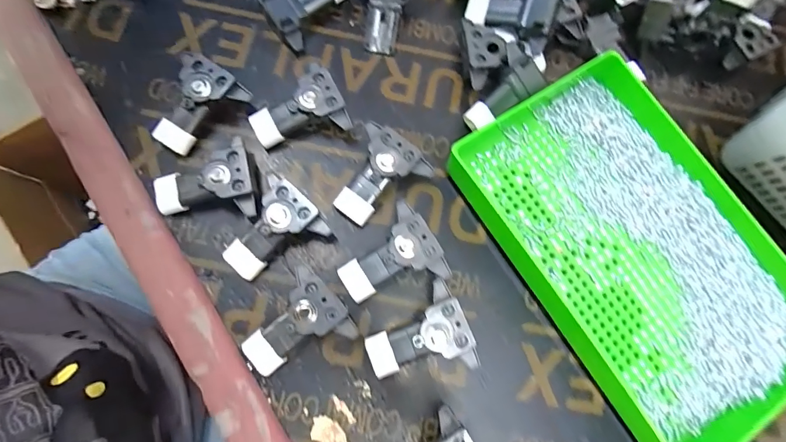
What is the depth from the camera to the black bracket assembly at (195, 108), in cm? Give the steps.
Edges: (222, 67), (170, 150)
Real size parallel to the image plane ≈ 6.9 cm
Size in the image = √((222 - 170)² + (150 - 67)²) = 98 px
Focal length ≈ 410 px
Distance from the camera = focal length · real size / size in the image = 410 · 6.9 / 98 = 28.9 cm
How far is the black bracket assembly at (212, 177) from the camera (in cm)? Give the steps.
Edges: (153, 183), (256, 183)
Real size parallel to the image plane ≈ 7.0 cm
Size in the image = 256 - 153 = 103 px
Distance from the camera = focal length · real size / size in the image = 410 · 7.0 / 103 = 27.9 cm
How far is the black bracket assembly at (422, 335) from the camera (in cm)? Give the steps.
Edges: (370, 361), (467, 320)
Real size parallel to the image plane ≈ 6.8 cm
Size in the image = √((467 - 370)² + (361 - 320)²) = 105 px
Distance from the camera = focal length · real size / size in the image = 410 · 6.8 / 105 = 26.6 cm
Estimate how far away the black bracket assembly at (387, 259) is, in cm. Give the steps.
Edges: (345, 286), (433, 234)
Real size parallel to the image plane ≈ 6.9 cm
Size in the image = √((433 - 345)² + (286 - 234)²) = 102 px
Distance from the camera = focal length · real size / size in the image = 410 · 6.9 / 102 = 27.7 cm
